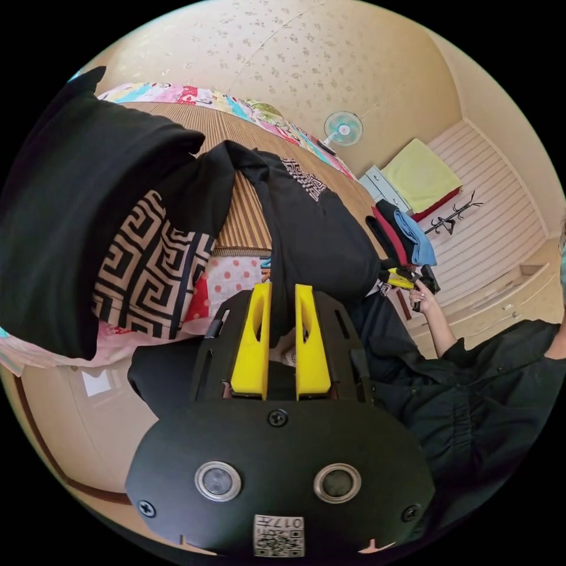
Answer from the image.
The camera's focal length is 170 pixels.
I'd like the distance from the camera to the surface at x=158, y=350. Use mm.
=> 237 mm, roughly.
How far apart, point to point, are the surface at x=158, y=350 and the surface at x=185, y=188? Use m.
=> approx 0.28 m
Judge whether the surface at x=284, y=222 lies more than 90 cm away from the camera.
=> nope
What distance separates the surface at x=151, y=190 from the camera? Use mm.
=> The surface at x=151, y=190 sits about 151 mm away.
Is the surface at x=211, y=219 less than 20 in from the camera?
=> yep
